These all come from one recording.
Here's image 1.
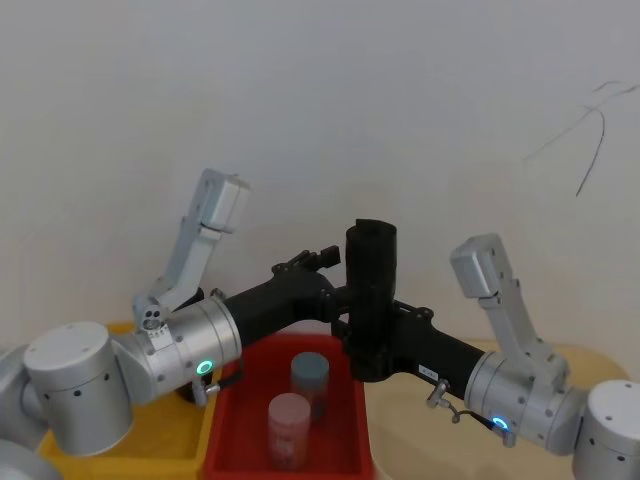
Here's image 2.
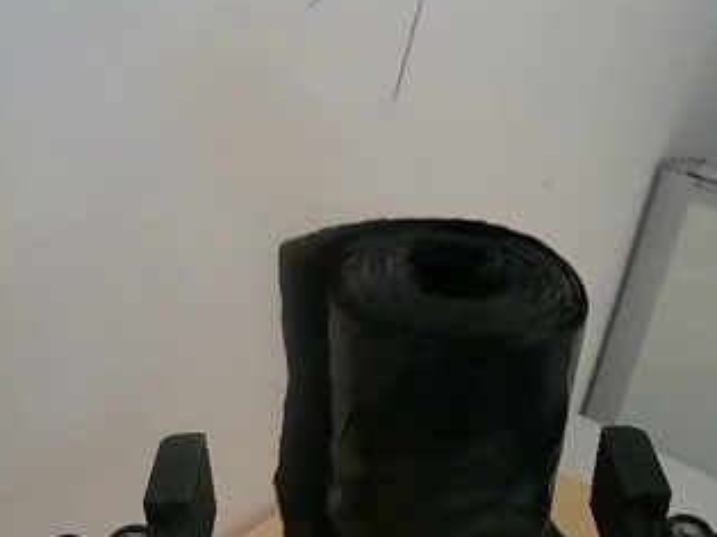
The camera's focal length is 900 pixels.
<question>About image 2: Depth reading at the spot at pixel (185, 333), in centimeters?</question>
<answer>39.0cm</answer>
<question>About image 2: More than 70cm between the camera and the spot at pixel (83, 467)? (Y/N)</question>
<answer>N</answer>
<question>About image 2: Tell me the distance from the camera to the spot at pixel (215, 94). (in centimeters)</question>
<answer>34.9cm</answer>
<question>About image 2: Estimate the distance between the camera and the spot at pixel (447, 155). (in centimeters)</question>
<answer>50.9cm</answer>
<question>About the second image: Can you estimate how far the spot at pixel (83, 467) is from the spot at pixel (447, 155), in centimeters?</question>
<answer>26.1cm</answer>
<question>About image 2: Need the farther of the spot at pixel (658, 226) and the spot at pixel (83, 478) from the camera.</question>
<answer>the spot at pixel (658, 226)</answer>
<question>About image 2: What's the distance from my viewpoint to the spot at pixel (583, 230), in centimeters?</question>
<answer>73.6cm</answer>
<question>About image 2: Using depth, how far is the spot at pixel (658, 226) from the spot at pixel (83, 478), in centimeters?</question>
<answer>64.5cm</answer>
